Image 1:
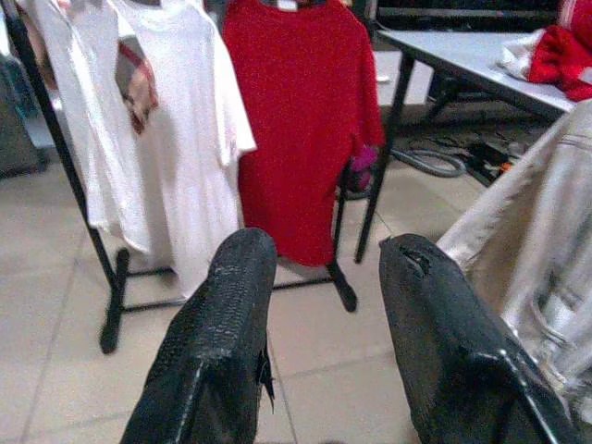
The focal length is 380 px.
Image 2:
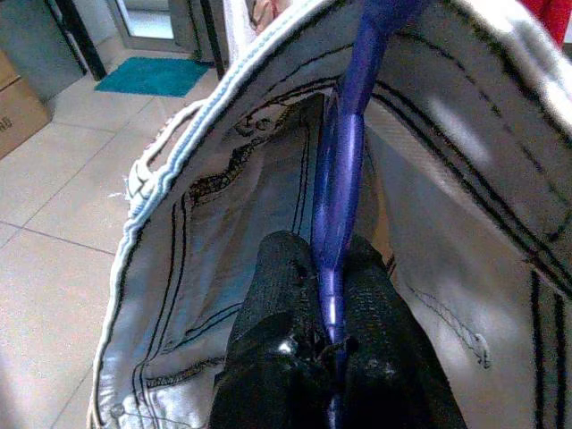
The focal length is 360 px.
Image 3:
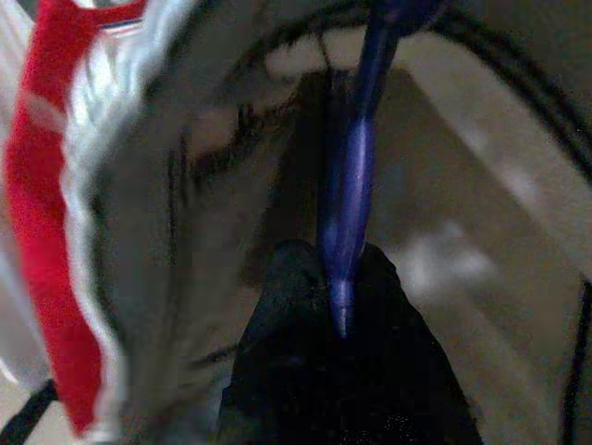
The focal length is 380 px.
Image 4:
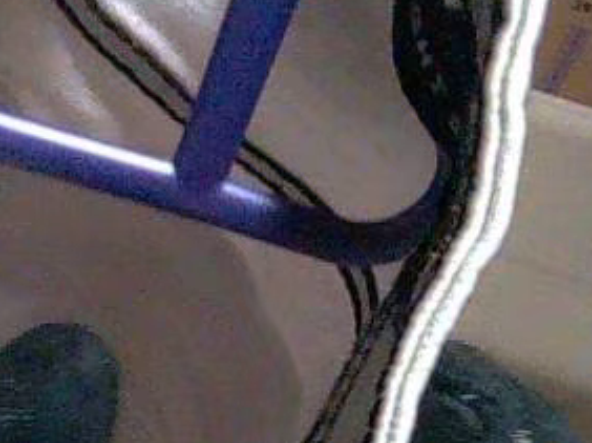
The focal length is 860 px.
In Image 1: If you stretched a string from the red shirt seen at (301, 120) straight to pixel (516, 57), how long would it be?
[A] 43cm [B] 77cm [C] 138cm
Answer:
A
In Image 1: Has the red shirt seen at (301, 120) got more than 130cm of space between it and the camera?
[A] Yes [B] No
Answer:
B
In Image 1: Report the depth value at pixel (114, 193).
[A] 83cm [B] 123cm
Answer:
A
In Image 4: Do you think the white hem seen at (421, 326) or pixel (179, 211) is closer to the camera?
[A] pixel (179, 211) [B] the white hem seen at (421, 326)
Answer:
B
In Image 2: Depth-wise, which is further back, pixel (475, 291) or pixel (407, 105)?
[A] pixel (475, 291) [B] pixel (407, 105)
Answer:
A
